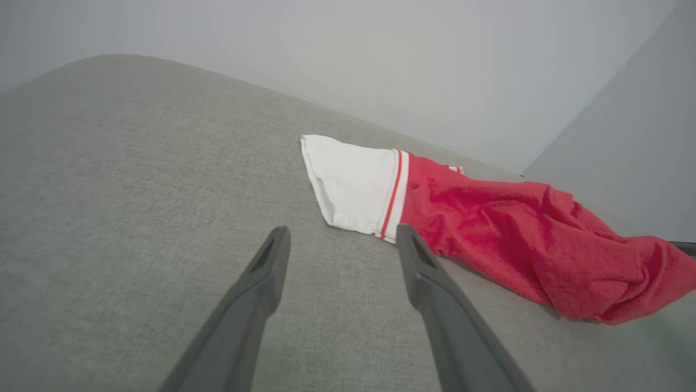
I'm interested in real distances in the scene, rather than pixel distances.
distance between point 611,24 and point 429,57 - 358mm
more distant of point 611,24 / point 455,303 - point 611,24
point 153,264-point 326,102 closer to camera - point 153,264
further back: point 429,57 or point 364,165 - point 429,57
point 380,142 depth from viewpoint - 375mm
point 153,264–point 364,165 distance - 218mm
